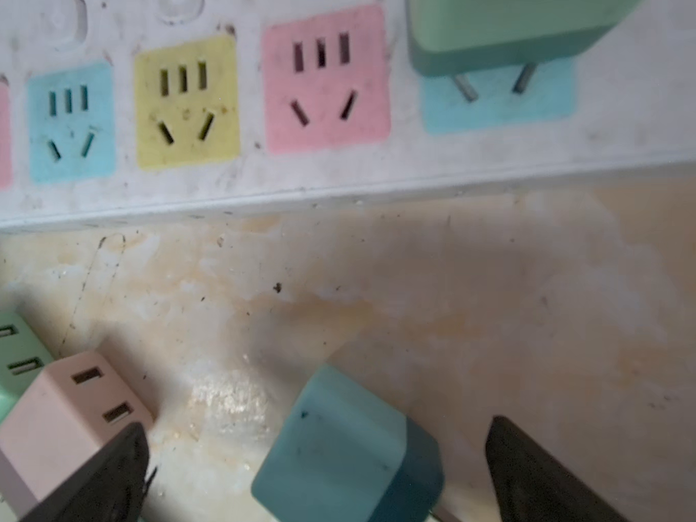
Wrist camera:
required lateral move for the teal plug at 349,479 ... Right
